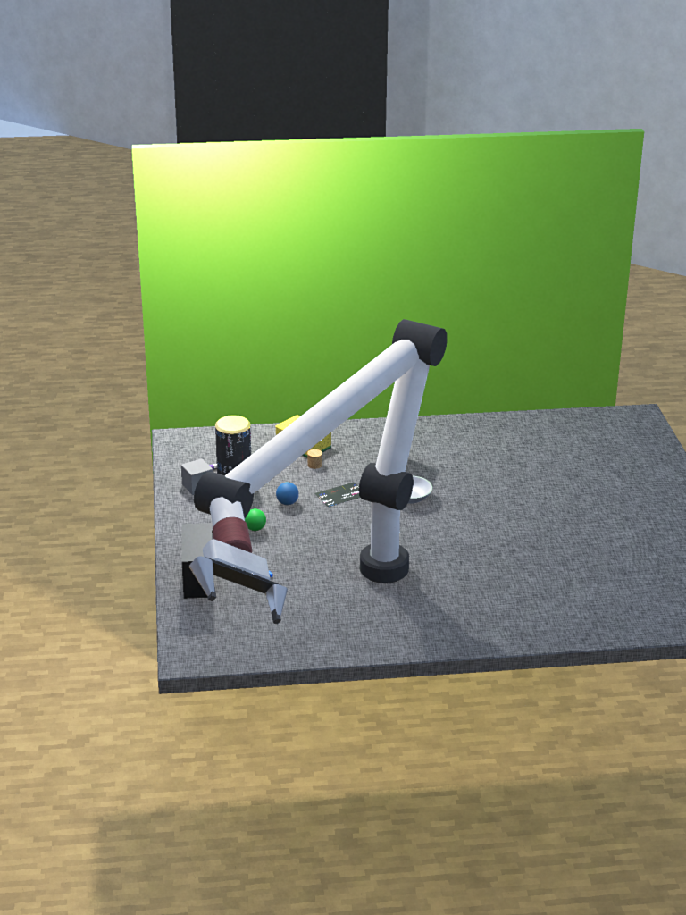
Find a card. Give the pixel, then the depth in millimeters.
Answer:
[339,494], 2967 millimeters

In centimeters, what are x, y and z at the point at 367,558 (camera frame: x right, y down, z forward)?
(4.2, 17.5, 272.1)

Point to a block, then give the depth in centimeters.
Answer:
[191, 550], 266.6 centimeters

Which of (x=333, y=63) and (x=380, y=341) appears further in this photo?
(x=333, y=63)

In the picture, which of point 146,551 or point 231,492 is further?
point 146,551

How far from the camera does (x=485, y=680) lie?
12.550ft

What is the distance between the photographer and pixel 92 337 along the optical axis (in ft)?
17.834

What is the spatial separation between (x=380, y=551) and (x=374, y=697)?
3.739 feet

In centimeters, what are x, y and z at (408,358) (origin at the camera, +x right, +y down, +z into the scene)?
(10.8, -16.2, 260.0)

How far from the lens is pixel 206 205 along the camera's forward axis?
10.752 ft

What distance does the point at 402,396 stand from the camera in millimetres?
2624

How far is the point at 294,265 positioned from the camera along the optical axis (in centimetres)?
336.9

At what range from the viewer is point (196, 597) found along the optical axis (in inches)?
105.41

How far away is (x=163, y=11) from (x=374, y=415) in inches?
143.98

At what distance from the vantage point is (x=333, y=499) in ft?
9.688

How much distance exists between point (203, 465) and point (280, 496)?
0.170m

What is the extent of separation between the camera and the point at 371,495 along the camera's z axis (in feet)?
8.690

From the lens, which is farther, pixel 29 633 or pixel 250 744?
pixel 29 633

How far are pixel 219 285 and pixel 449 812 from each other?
124.2 cm
